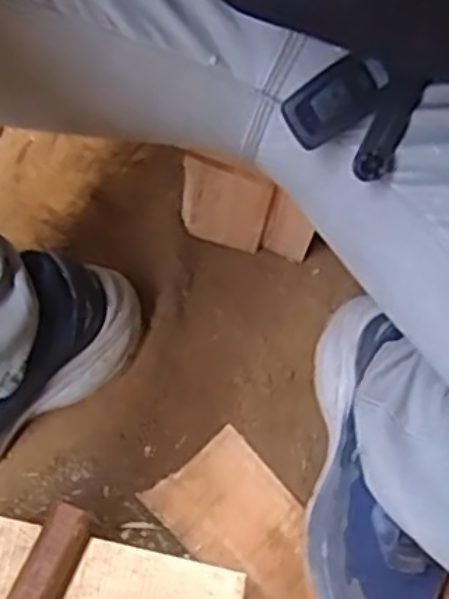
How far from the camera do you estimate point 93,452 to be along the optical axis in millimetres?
606

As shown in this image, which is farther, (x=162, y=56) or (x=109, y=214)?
(x=109, y=214)

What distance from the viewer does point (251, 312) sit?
66.7cm

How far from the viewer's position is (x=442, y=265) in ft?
1.24

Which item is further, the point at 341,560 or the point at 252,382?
the point at 252,382

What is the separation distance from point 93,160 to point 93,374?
21.9 cm

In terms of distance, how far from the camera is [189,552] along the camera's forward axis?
0.58 metres

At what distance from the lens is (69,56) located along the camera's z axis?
411 millimetres

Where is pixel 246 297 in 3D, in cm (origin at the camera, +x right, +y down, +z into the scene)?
(1.8, 0.0, 67.1)

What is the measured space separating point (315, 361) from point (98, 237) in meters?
0.22

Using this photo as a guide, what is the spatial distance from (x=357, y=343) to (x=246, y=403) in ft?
0.33

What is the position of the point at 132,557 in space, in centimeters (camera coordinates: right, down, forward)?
(-6.0, 16.7, 49.9)

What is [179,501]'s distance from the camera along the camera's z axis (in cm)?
59.3

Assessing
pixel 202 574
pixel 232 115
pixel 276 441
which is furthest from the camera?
pixel 276 441

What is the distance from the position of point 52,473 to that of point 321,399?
0.23 meters

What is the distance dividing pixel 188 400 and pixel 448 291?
30.4 centimetres

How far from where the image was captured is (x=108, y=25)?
0.41 metres

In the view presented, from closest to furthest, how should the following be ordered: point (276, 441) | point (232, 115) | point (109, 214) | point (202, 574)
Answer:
1. point (232, 115)
2. point (202, 574)
3. point (276, 441)
4. point (109, 214)

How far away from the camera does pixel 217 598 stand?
19.35 inches

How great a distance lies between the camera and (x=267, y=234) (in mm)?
668

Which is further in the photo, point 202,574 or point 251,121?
point 202,574

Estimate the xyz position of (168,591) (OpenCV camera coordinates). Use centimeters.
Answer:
(-3.6, 18.7, 49.2)

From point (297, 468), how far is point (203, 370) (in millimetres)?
112
